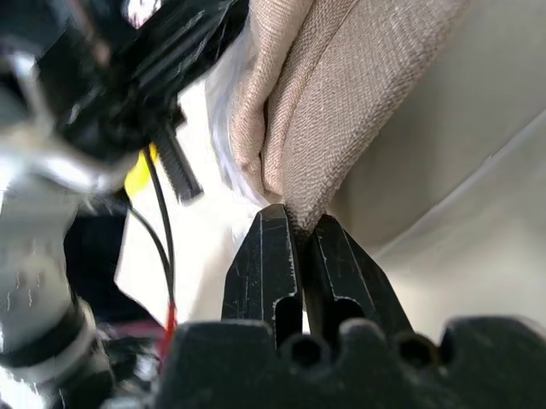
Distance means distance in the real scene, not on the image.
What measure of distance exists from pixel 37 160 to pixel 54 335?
0.14 metres

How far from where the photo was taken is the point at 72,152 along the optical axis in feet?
0.47

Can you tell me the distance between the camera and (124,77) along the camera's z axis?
126mm

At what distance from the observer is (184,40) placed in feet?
0.39

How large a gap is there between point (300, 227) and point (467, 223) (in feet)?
0.29

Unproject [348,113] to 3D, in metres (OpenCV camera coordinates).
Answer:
(0.016, -0.019, 0.070)

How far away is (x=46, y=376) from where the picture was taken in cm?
22.5

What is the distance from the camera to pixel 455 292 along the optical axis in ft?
0.43

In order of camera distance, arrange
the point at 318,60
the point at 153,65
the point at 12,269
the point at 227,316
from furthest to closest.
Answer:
the point at 12,269
the point at 153,65
the point at 318,60
the point at 227,316

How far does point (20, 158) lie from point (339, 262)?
0.480 ft

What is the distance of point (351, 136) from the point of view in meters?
0.07

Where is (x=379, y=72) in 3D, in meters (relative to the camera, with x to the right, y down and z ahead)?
(0.021, -0.026, 0.065)

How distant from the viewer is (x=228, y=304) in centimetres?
6.3

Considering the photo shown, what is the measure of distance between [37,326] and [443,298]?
235 millimetres

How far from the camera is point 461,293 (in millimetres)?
130

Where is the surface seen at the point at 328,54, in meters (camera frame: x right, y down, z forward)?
(0.015, -0.038, 0.084)

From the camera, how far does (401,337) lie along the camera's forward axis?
0.06 metres

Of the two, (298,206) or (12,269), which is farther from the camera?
(12,269)

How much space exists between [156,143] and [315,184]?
0.309ft

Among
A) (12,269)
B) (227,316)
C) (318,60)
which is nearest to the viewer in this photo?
(227,316)

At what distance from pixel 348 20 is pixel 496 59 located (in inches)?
3.67

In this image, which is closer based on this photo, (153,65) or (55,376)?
(153,65)
